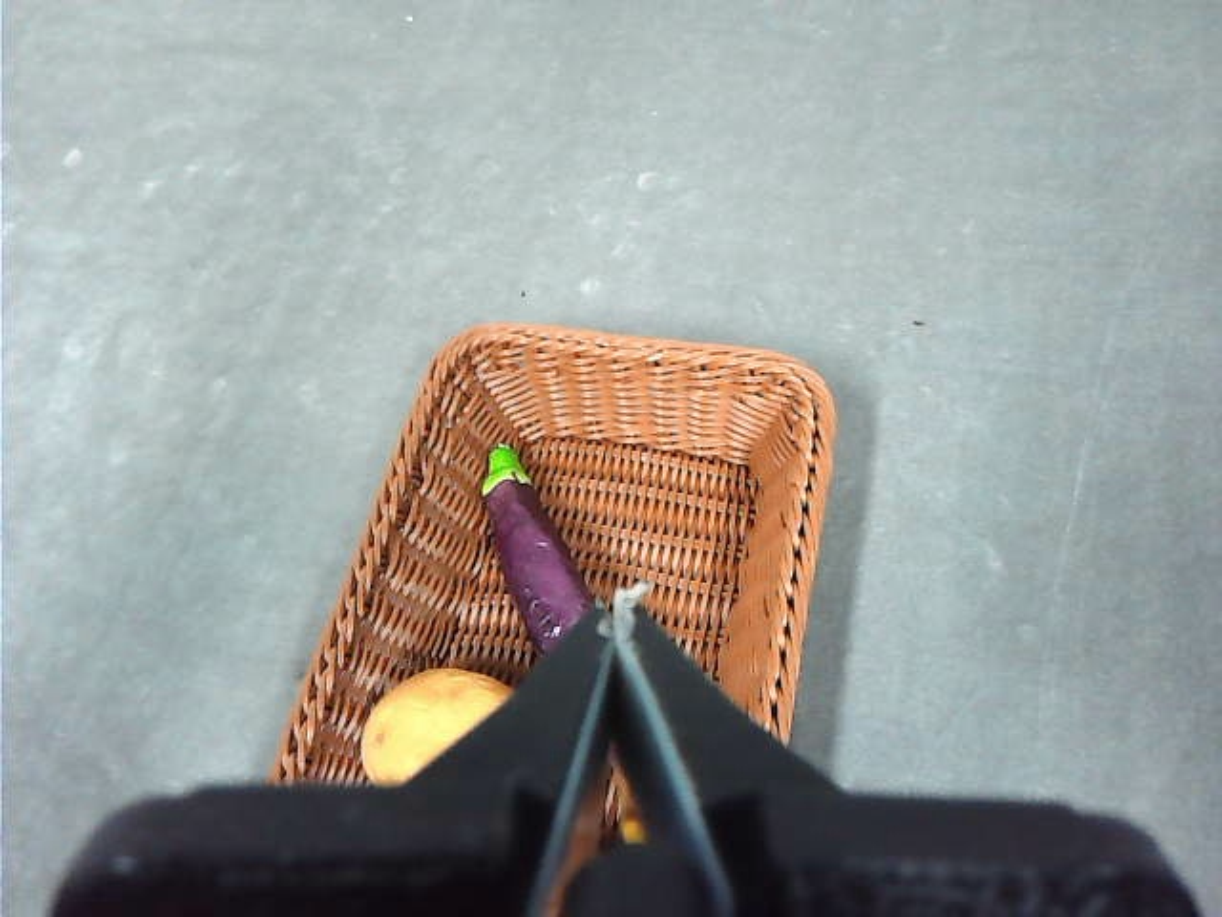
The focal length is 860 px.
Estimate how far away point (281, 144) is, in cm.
59.1
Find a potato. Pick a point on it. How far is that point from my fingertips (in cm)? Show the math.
Where the fingertips would meet: at (625, 621), depth ≈ 13.4 cm
Potato: at (430, 719), depth ≈ 33.2 cm
Ahead = object depth − fingertip depth = 33.2 − 13.4 = 19.8 cm
Right of the fingertips ≈ -7.5 cm
Down from the fingertips ≈ 7.5 cm
Distance = √(ahead² + right² + down²) = √(19.8² + (-7.5)² + 7.5²) = 22.5 cm
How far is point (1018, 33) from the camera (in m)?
0.55
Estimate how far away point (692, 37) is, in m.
0.59
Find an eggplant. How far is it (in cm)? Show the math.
Position in the image: (531, 554)
Edges: (501, 558), (554, 532)
Size in pixels = √((554 − 501)² + (558 − 532)²) = 59 px
Real size ≈ 2.7 cm
Distance = focal length × real size ÷ size in pixels = 860 × 2.7 ÷ 59 = 39.4 cm
